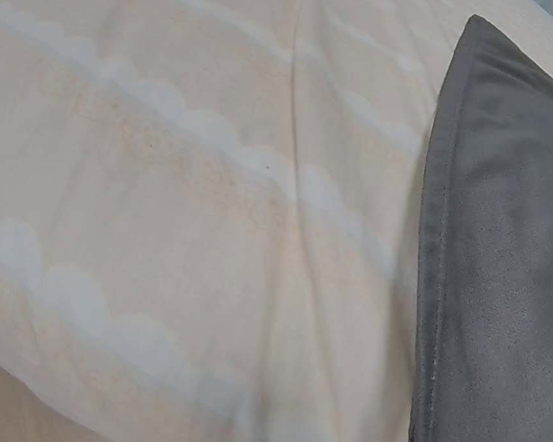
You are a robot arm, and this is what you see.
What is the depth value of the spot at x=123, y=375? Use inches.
3.8 inches
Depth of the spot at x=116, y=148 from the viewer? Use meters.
0.127 meters
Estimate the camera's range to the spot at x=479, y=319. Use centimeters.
11.2 centimeters
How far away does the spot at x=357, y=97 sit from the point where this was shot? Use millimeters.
177 millimeters
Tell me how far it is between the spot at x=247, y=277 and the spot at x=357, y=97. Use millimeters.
119 millimeters
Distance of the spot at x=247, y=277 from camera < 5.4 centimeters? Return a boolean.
false
